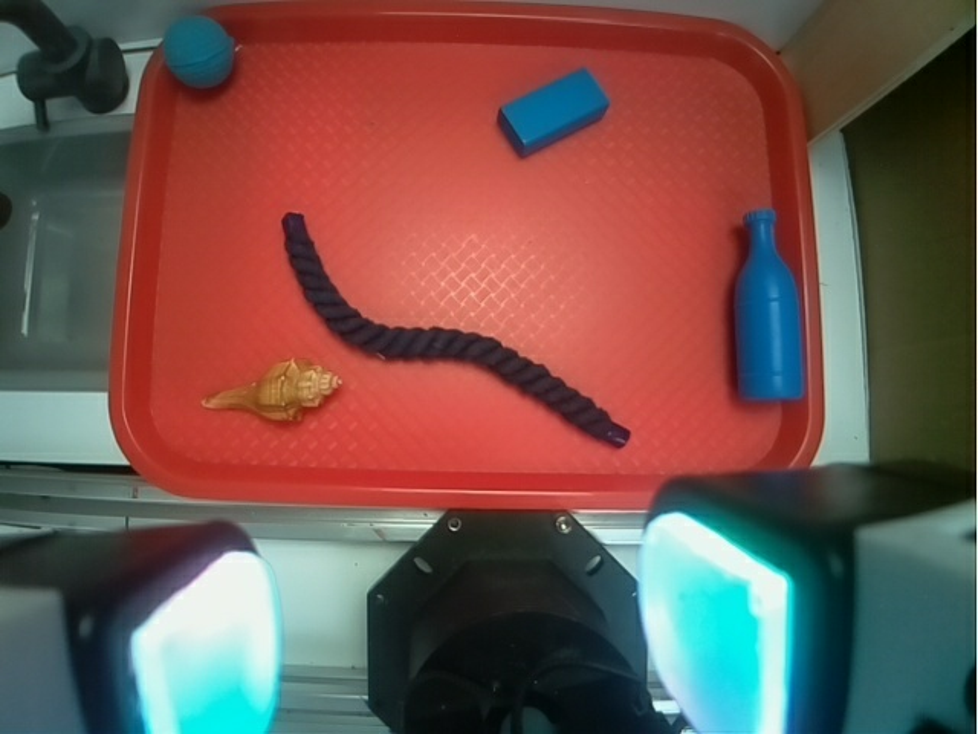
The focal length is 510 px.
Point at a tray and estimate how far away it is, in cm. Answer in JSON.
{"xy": [457, 138], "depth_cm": 30.0}
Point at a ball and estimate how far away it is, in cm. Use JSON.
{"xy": [200, 51], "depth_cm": 27.6}
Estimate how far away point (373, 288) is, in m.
0.292
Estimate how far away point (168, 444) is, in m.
0.284
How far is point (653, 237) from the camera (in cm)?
29.6
